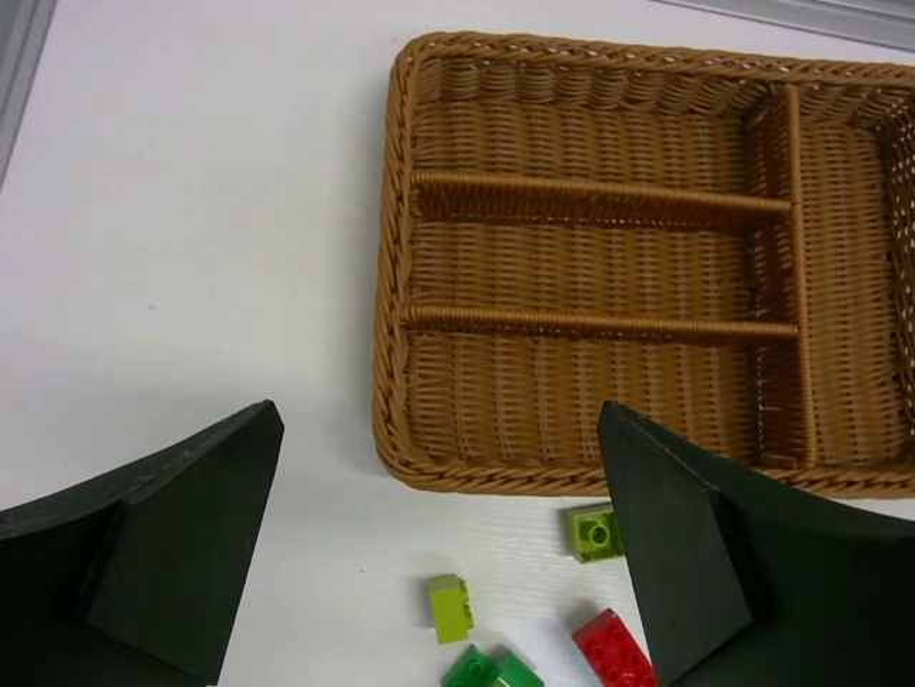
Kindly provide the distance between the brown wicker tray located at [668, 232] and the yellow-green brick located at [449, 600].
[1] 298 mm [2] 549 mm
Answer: [1] 298 mm
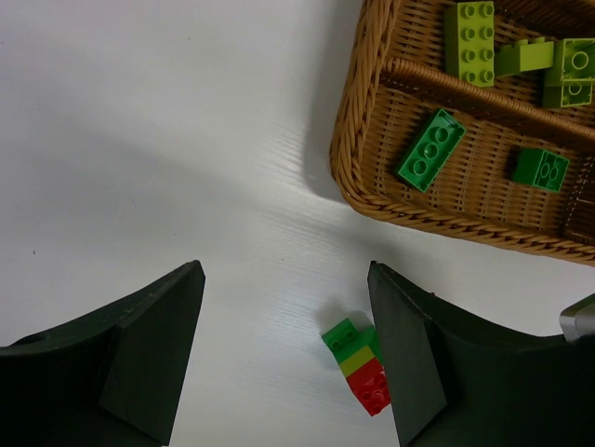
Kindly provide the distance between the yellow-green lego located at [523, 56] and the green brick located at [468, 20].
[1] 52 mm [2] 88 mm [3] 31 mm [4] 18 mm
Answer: [1] 52 mm
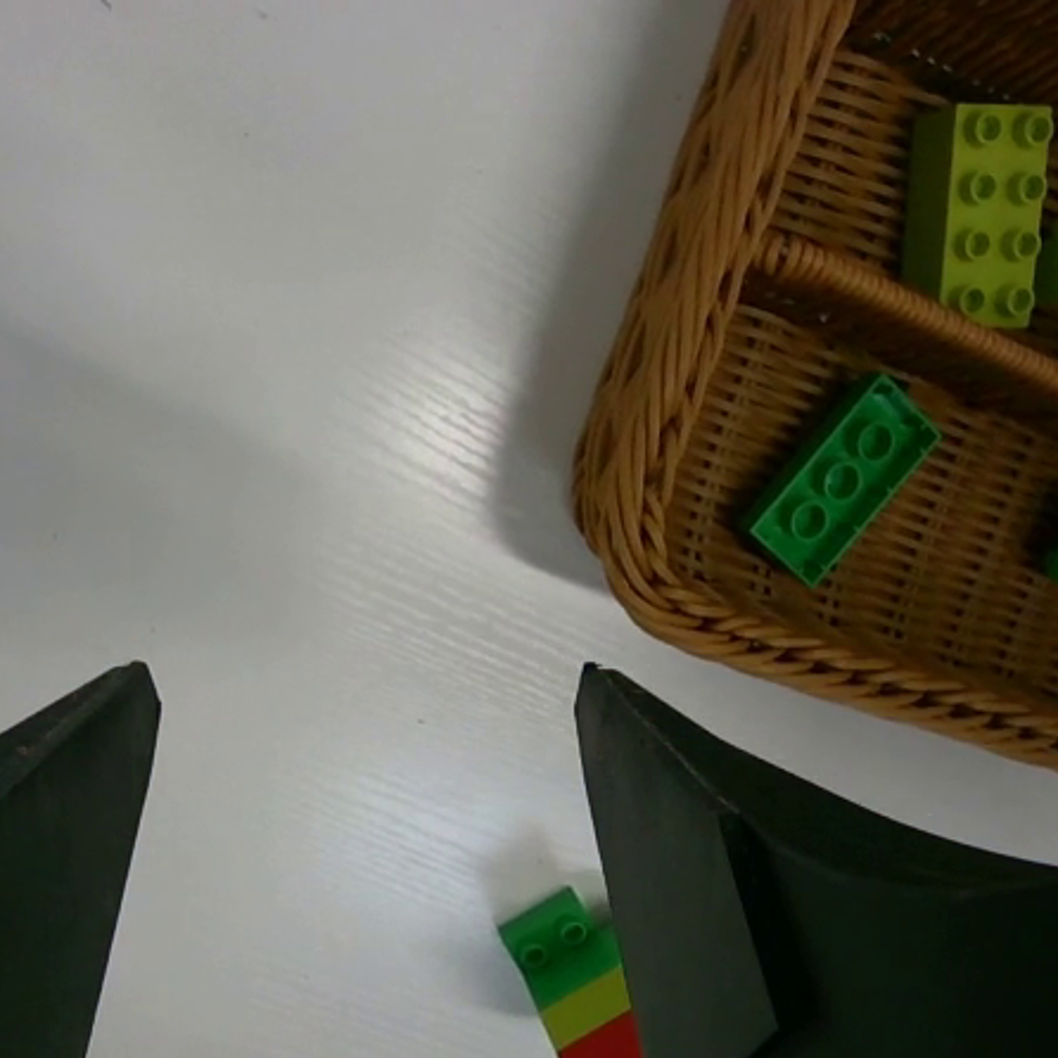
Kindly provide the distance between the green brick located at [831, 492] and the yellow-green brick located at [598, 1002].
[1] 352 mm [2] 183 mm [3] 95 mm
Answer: [2] 183 mm
